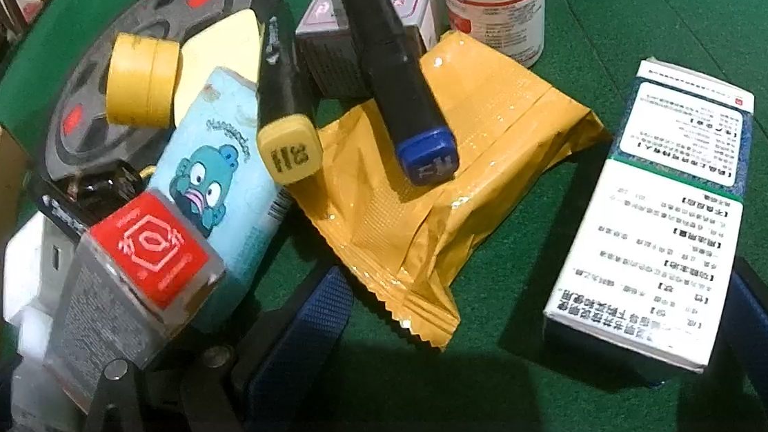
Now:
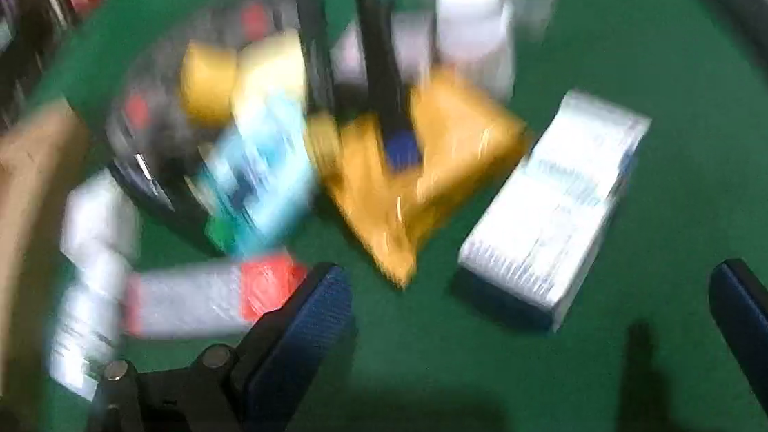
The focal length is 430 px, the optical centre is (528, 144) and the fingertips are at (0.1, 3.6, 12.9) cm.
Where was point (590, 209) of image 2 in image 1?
[722, 220]
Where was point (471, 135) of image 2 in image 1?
[516, 121]
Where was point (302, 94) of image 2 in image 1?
[258, 84]
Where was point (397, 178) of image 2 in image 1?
[418, 191]
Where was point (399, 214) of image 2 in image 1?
[425, 241]
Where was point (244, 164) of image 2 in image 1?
[184, 181]
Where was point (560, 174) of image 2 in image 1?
[667, 174]
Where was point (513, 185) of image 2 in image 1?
[604, 194]
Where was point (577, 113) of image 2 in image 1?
[663, 90]
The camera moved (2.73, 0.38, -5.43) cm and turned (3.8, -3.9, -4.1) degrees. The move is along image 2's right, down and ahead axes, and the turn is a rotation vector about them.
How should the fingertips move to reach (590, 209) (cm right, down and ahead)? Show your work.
In image 1: (722, 220)
Lens distortion: large, but it mostly cancels out here
With the camera's turn undone = (722, 220) rotated by (-3.8, 3.9, 4.1) degrees = (754, 268)
Shift in x = 754 - 590 = 164 px
Pixels from centre = 754 - 528 = 226 px
Depth = (focal length × move right - pixels from centre × move ahead) / shift = (430 × 2.73 - 226 × (-5.43)) / 164 = (1173.9 - (-1227.18)) / 164 = 2401.08 / 164 = 14.6 cm
Right of the camera = (x - centre x) × depth / focal length = (590 - 528) × 14.6 / 430 = 2.1 cm
Down from the camera = (y - centre y) × depth / focal length = (209 - 144) × 14.6 / 430 = 2.2 cm
From the fingertips = (right, down, depth) - fingertips = (2.1, 2.2, 14.6) - (0.1, 3.6, 12.9) = (2.0, -1.4, 1.7) cm
Would the fingertips close on that exact spot? no
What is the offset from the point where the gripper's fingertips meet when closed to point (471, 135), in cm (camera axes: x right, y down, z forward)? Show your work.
In image 1: (516, 121)
Lens distortion: small
With the camera's turn undone = (516, 121) rotated by (-3.8, 3.9, 4.1) degrees = (546, 150)
Shift in x = 546 - 471 = 75 px
Pixels from centre = 546 - 528 = 18 px
Depth = (focal length × move right - pixels from centre × move ahead) / shift = (430 × 2.73 - 18 × (-5.43)) / 75 = (1173.9 - (-97.74)) / 75 = 1271.64 / 75 = 17.0 cm
Right of the camera = (x - centre x) × depth / focal length = (471 - 528) × 17.0 / 430 = -2.3 cm
Down from the camera = (y - centre y) × depth / focal length = (135 - 144) × 17.0 / 430 = -0.4 cm
From the fingertips = (right, down, depth) - fingertips = (-2.3, -0.4, 17.0) - (0.1, 3.6, 12.9) = (-2.4, -4.0, 4.1) cm
Would the fingertips close on that exact spot? no
